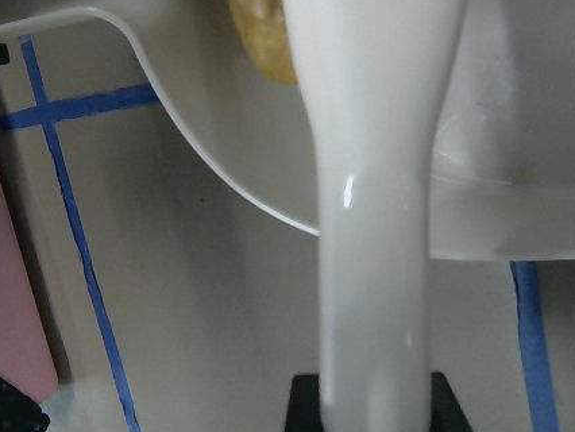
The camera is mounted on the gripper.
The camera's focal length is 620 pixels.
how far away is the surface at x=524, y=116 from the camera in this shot 21.7 cm.
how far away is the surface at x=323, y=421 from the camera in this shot 13.2 cm.
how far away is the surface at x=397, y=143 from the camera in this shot 12.2 cm.
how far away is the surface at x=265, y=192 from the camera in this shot 20.2 cm.
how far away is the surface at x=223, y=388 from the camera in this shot 34.3 cm.
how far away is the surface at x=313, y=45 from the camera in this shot 12.3 cm.
